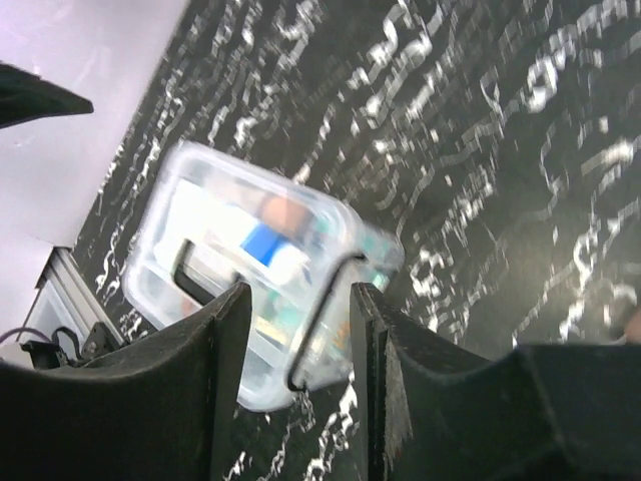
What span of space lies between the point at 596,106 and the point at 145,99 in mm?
636

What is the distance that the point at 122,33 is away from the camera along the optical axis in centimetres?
61.8

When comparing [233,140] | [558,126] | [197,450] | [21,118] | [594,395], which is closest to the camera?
[594,395]

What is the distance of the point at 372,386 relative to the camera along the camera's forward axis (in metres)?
0.108

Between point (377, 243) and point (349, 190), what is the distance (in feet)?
0.274

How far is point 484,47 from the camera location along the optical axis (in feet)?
1.220

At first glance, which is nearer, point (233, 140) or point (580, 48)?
point (580, 48)

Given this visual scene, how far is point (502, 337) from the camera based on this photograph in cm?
32.6

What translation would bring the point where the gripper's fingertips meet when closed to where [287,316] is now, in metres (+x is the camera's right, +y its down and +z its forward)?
(-0.016, 0.035, 0.136)

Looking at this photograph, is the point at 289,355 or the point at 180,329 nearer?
the point at 180,329

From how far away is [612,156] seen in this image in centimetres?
30.5

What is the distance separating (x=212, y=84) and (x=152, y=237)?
0.955 ft

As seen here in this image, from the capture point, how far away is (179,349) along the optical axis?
8.0 centimetres

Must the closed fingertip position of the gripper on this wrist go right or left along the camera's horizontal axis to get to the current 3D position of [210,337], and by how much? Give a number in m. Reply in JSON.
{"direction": "left", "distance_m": 0.018}

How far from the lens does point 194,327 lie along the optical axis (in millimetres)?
95

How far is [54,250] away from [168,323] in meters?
0.543

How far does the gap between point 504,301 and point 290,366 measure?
18.6 cm

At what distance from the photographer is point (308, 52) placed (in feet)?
1.592

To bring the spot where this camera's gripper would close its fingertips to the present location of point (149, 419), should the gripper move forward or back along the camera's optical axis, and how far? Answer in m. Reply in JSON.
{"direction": "back", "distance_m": 0.090}

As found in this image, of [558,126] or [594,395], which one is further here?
[558,126]

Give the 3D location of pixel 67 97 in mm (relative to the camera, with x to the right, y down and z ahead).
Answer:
(-147, -85, 226)

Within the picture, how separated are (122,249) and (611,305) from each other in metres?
0.635

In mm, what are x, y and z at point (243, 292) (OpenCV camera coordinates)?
(-28, 17, 140)

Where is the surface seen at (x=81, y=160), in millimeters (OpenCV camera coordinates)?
(-418, -145, 680)

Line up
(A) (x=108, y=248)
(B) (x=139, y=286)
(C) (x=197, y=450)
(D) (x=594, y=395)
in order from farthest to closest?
(A) (x=108, y=248) > (B) (x=139, y=286) > (C) (x=197, y=450) > (D) (x=594, y=395)

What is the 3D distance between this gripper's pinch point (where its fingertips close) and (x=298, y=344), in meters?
0.139

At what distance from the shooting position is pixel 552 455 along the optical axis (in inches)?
1.37
